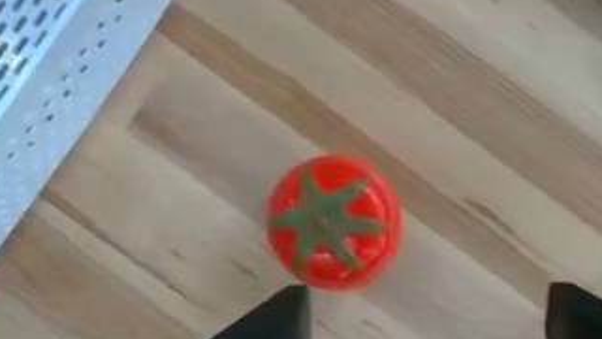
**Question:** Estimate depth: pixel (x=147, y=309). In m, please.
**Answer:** 0.283 metres.

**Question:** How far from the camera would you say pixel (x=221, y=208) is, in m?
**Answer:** 0.282 metres.

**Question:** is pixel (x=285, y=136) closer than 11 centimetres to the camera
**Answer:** No.

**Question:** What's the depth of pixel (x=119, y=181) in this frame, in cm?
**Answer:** 28.6 centimetres.

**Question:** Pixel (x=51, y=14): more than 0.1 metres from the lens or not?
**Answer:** Yes.

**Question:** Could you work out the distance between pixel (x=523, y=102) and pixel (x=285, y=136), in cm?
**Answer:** 11.1 centimetres.

